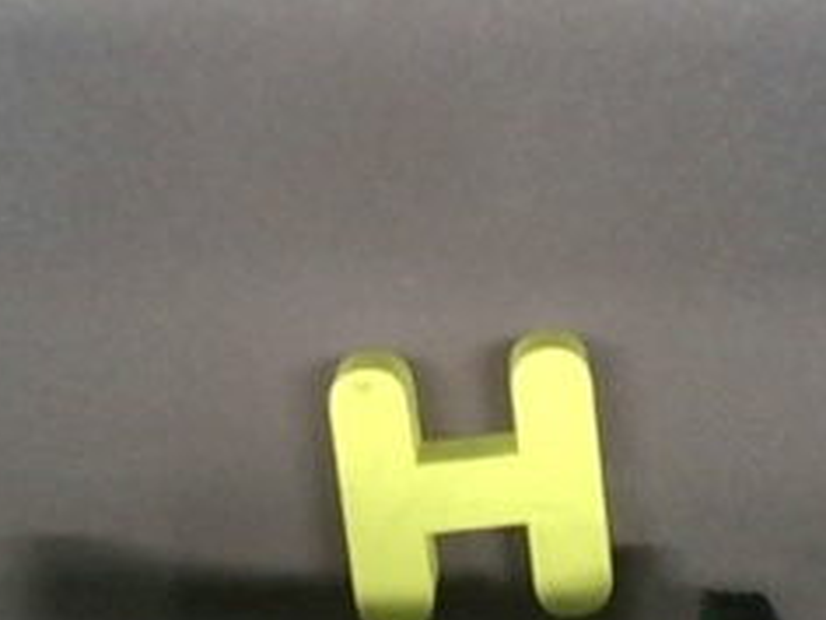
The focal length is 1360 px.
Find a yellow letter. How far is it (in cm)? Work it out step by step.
Position in the image: (411, 492)
Edges: (340, 500), (600, 469)
Apparent size = sqrt((600 - 340)**2 + (500 - 469)**2) = 262 px
Real size ~ 2.9 cm
Depth = focal length * real size / apparent size = 1360 * 2.9 / 262 = 15.1 cm
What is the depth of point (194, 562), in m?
0.161
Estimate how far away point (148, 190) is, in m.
0.155
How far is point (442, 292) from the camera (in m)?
0.156
